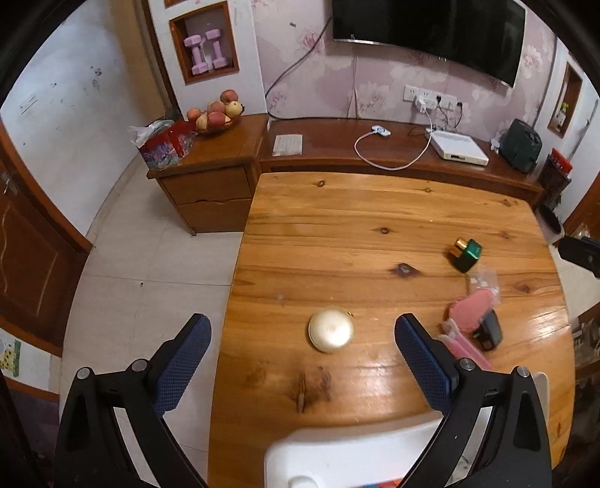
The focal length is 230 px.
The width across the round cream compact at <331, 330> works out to two inches.
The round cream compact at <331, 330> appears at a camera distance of ten inches.
